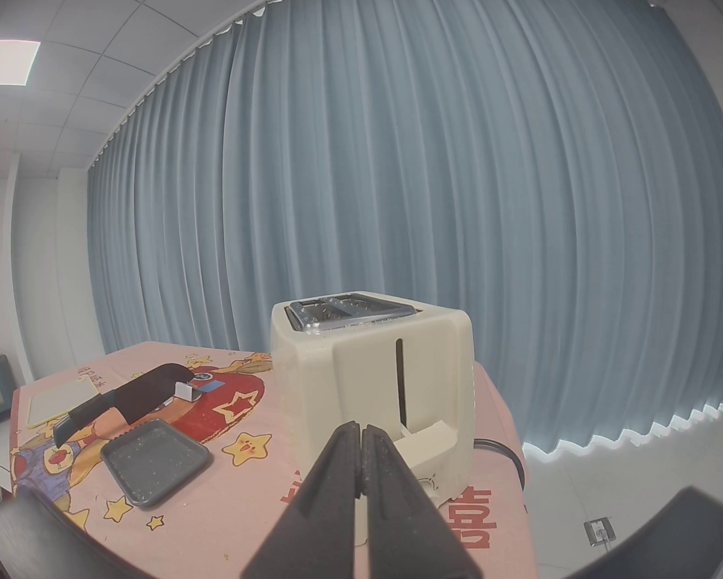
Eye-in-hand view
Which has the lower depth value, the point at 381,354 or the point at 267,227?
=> the point at 381,354
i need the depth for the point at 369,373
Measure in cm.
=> 11.9 centimetres
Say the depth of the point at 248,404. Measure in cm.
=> 33.1 centimetres
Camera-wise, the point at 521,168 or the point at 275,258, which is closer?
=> the point at 521,168
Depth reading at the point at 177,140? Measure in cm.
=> 125.7 centimetres
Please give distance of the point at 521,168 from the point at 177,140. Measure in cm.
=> 204.8 centimetres
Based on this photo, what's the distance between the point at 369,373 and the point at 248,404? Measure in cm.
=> 31.3 centimetres
